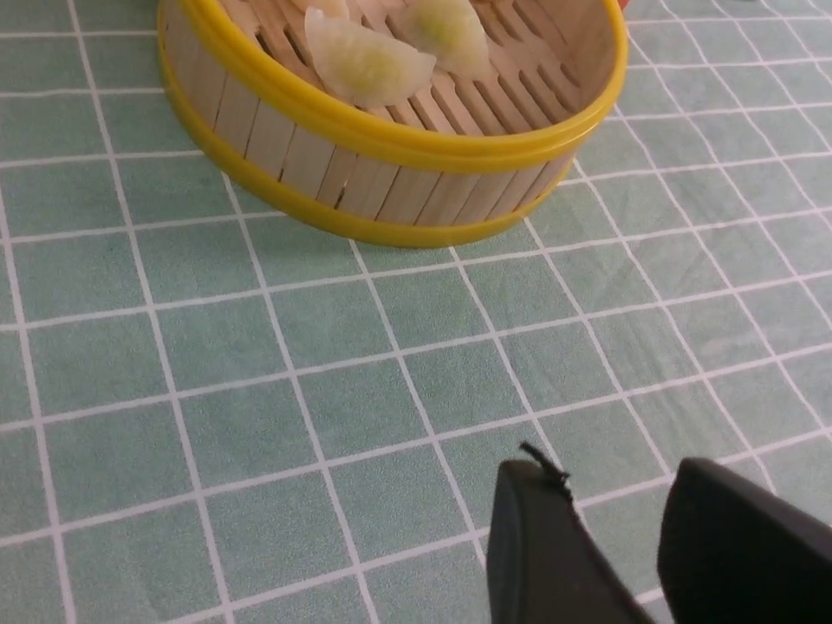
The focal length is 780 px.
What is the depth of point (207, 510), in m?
0.272
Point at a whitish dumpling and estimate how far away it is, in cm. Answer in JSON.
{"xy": [373, 70], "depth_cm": 34.7}
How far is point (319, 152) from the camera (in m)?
0.315
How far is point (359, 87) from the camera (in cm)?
34.9
